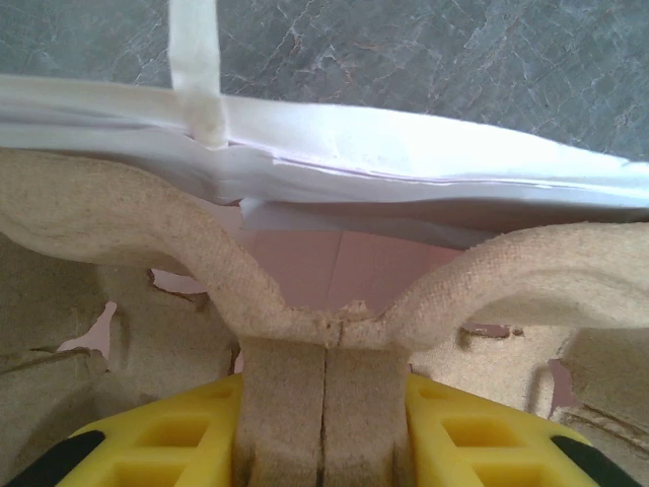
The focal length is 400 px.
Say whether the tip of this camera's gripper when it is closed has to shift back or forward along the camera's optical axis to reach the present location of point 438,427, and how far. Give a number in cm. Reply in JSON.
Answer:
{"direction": "back", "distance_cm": 2.8}

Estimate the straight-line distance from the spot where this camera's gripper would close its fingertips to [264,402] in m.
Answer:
0.033

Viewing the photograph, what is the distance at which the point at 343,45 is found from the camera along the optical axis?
30.9cm

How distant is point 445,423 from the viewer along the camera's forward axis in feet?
0.223

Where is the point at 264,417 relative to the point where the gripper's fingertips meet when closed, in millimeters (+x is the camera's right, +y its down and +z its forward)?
(-10, -8, -31)

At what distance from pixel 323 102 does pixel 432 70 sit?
93mm

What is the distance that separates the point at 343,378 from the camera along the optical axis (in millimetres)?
66

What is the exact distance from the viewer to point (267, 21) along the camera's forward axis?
300 mm

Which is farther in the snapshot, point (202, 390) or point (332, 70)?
point (332, 70)

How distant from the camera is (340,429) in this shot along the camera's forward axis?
6.2 centimetres

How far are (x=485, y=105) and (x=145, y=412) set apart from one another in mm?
338

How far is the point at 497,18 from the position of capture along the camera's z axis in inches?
12.76

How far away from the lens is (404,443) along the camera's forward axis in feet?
0.210

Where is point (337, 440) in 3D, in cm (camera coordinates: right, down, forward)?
(0.3, 3.0, 6.1)

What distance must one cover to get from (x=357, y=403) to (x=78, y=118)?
28.7cm

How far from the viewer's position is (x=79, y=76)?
0.932ft

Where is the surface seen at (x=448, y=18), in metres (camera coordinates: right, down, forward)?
(0.104, -0.182, 0.319)

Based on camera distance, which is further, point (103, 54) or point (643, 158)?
point (643, 158)

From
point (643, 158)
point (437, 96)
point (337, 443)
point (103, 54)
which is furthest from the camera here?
point (643, 158)

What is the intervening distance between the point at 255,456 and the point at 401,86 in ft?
1.017

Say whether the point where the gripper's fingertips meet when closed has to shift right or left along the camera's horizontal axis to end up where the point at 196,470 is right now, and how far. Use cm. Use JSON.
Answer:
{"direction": "left", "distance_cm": 1.8}

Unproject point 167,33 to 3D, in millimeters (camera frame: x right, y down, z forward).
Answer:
(-112, -155, 291)

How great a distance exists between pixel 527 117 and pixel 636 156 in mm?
109

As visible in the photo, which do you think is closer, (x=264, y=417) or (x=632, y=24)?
(x=264, y=417)

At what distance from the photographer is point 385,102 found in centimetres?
31.6

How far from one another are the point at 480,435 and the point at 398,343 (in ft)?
0.075

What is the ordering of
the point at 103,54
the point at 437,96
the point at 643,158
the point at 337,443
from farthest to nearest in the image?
the point at 643,158
the point at 437,96
the point at 103,54
the point at 337,443
